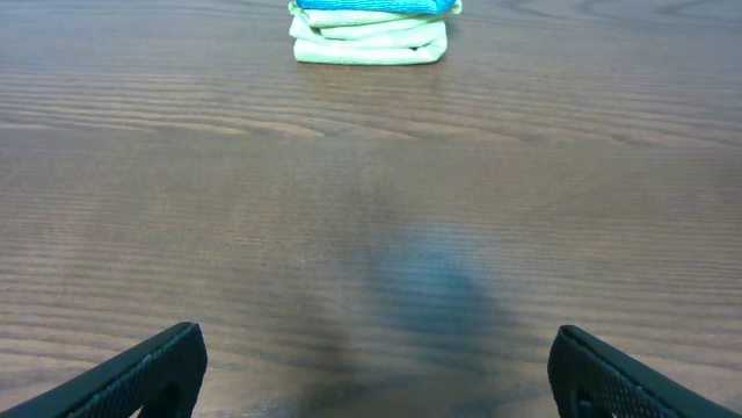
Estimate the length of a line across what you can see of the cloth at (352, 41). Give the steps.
Real size ≈ 14.3 cm
Edge pixels: (297, 40), (446, 44)
Size in the image = sqrt((446 - 297)^2 + (44 - 40)^2) = 149 px
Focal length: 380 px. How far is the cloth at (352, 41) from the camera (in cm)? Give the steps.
Distance = focal length * real size / size in the image = 380 * 14.3 / 149 = 36.5 cm
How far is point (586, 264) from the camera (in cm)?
23.6
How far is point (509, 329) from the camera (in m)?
0.21
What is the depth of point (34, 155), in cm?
28.3
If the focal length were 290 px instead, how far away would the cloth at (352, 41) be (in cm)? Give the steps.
Distance = focal length * real size / size in the image = 290 * 14.3 / 149 = 27.8 cm
